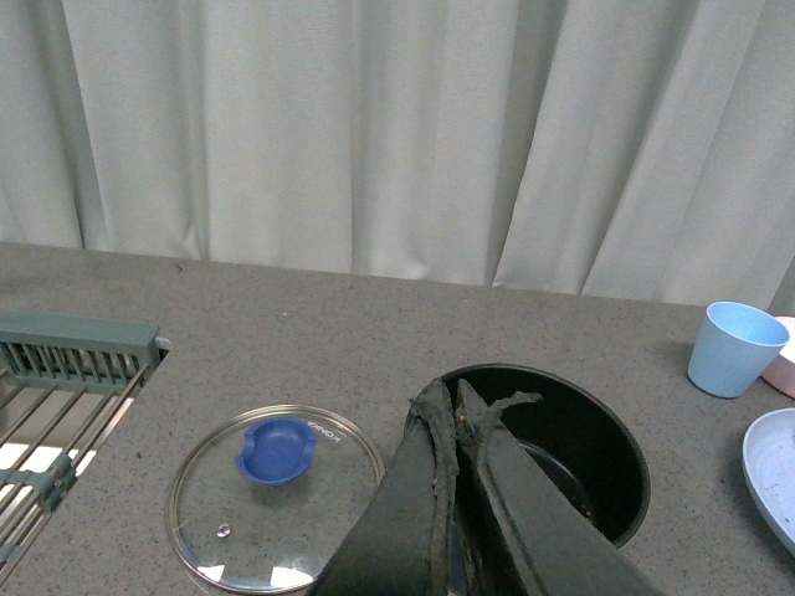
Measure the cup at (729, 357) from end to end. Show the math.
Physical span ≈ 10.4 cm
Edges: (712, 393), (755, 308)
Span in pixels = sqrt((755 - 712)^2 + (393 - 308)^2) = 95 px
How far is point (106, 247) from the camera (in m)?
0.72
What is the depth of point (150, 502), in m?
0.39
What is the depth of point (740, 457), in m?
0.47
